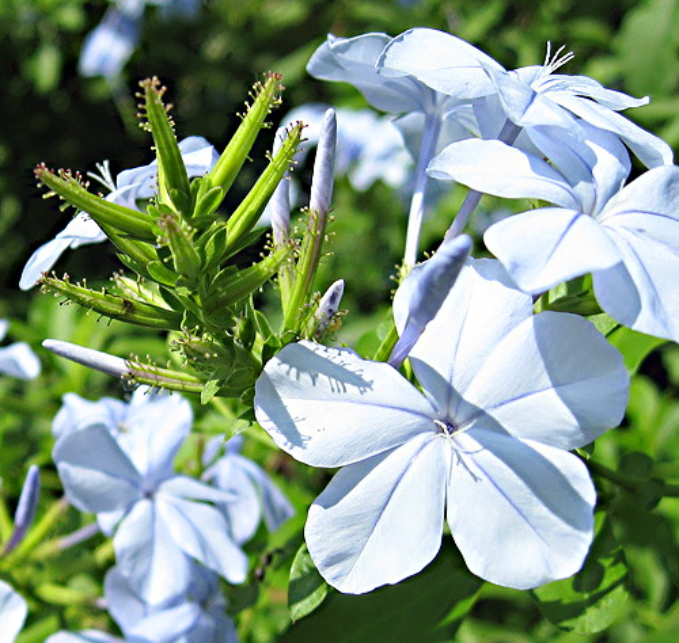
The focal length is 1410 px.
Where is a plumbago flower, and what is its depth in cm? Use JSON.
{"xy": [451, 440], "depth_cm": 10.8}
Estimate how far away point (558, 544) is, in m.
0.104
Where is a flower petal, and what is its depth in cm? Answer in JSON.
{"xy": [337, 404], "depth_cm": 10.7}
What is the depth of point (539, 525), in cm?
10.4
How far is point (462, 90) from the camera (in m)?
0.109
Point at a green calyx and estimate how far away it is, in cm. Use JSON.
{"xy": [97, 205], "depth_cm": 10.6}
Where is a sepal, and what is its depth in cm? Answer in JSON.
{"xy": [114, 304], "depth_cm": 10.9}
